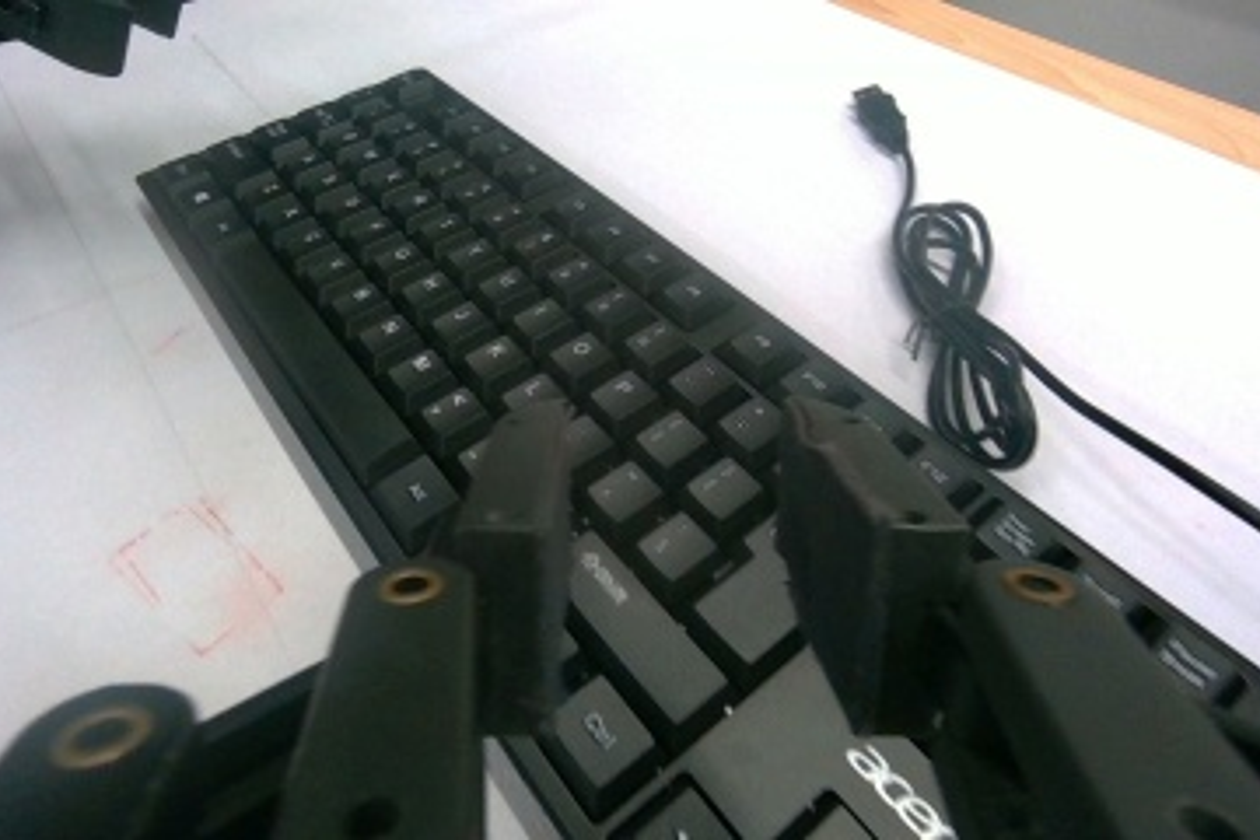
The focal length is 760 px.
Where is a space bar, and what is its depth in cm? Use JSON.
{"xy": [369, 435], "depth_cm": 19.4}
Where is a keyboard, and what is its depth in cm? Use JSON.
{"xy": [442, 288], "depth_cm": 22.8}
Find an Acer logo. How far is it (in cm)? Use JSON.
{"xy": [873, 775], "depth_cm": 14.1}
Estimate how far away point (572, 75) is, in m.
0.360
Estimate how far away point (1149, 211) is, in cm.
28.5
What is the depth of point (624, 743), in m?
0.143
